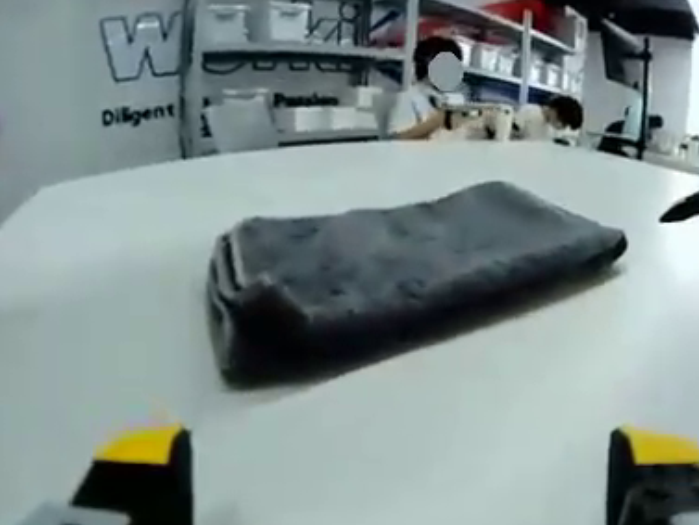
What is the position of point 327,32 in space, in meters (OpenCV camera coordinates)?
(-0.250, -1.835, 2.767)

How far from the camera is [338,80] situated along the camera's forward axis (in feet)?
9.788

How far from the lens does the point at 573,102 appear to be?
217.0 centimetres

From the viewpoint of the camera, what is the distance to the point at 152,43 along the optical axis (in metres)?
2.065

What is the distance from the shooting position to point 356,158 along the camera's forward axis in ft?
3.141

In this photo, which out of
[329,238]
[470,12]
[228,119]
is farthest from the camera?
[470,12]

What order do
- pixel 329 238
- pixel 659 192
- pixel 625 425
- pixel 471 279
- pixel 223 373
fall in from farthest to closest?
pixel 659 192
pixel 329 238
pixel 471 279
pixel 223 373
pixel 625 425

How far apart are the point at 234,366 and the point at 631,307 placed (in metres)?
0.296

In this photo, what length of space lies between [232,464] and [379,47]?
11.452ft

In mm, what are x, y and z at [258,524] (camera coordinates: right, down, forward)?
(-40, 99, 124)

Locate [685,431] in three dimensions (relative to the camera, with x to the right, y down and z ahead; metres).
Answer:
(0.169, 0.092, 0.132)

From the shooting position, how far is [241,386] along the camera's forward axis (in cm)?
20.1

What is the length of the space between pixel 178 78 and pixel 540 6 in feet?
15.745

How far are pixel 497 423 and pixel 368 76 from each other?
3.353m

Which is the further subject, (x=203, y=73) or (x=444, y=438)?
(x=203, y=73)

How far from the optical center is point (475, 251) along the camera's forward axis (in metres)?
0.294

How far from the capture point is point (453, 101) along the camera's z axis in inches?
73.31

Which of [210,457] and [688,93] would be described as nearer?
[210,457]

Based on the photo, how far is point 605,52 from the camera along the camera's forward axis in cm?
154.9

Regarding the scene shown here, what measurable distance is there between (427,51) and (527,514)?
85.46 inches

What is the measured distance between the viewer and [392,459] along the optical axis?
154mm

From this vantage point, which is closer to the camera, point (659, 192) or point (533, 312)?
point (533, 312)

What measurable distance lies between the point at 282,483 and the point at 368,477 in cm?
3.6
